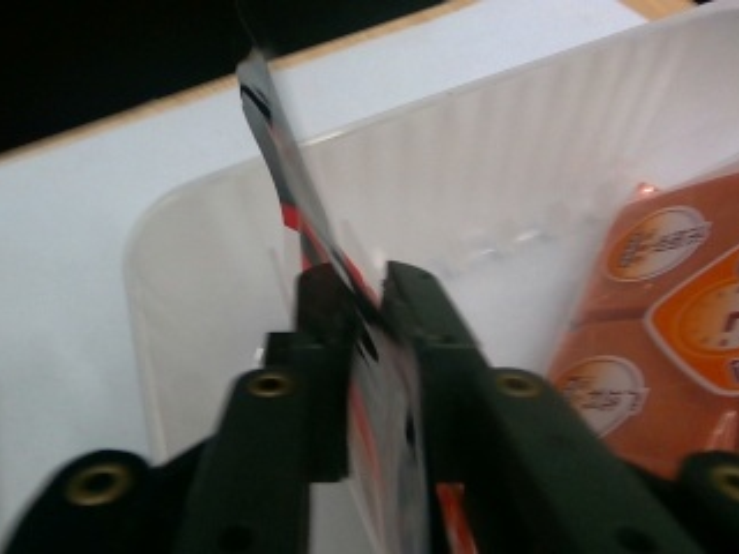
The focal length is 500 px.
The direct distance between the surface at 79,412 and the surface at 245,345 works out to 8.0 cm.
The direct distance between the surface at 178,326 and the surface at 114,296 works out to 11.4 cm.
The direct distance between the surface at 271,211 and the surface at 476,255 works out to 10.7 cm.
